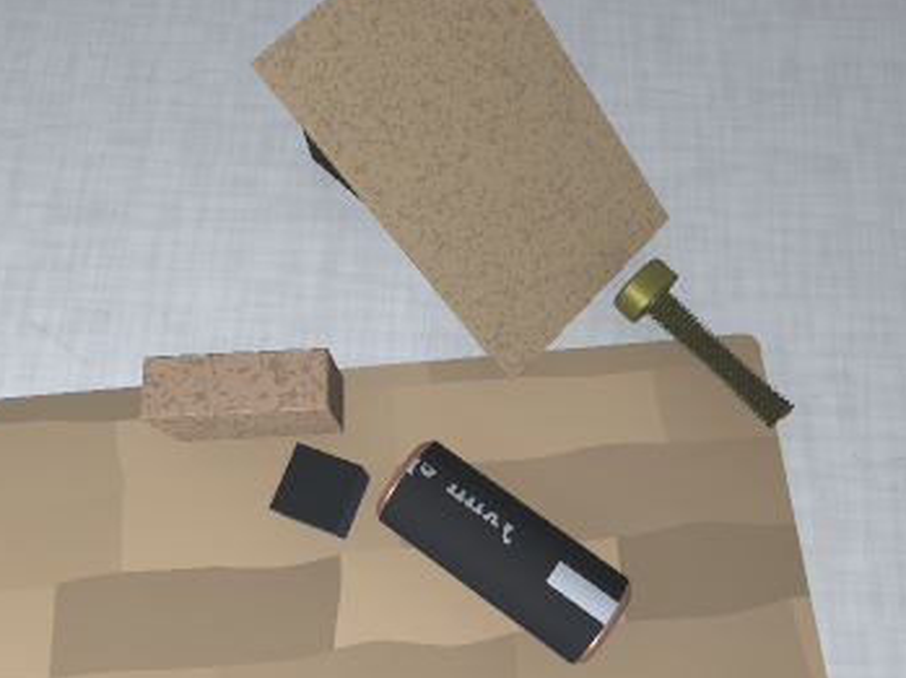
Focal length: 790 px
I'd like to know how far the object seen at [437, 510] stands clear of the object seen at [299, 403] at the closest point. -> Approximately 5 cm.
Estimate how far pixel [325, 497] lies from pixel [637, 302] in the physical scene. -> Approximately 21 cm.
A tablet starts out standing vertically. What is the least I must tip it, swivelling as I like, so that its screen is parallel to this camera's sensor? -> Approximately 70 deg.
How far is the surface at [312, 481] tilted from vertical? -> Approximately 90 deg.
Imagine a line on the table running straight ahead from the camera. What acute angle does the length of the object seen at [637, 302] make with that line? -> Approximately 41 deg.
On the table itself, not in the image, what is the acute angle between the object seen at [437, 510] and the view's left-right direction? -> Approximately 36 deg.
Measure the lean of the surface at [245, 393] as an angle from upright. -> Approximately 90 deg.
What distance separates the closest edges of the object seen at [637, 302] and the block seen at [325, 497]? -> Approximately 17 cm.
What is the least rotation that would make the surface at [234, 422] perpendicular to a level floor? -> Approximately 2 deg.
